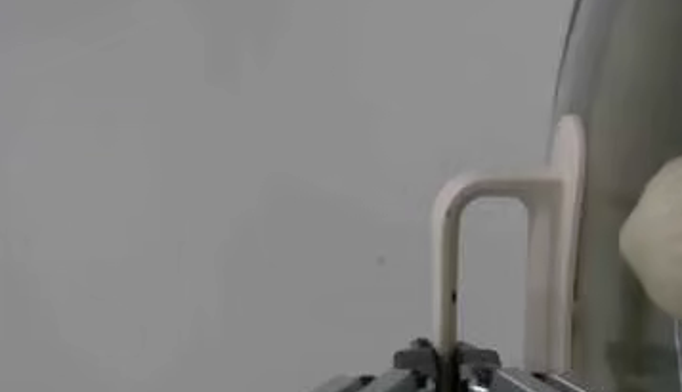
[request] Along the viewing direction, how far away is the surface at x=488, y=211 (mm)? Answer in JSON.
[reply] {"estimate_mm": 528}
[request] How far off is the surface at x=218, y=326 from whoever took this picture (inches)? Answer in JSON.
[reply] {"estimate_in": 22.5}
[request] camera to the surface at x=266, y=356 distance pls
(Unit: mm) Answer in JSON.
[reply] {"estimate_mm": 571}
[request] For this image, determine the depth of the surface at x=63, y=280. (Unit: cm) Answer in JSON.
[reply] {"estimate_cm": 58.3}
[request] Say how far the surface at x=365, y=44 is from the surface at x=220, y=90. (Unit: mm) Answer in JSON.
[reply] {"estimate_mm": 126}
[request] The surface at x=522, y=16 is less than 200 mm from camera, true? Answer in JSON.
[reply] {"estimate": false}
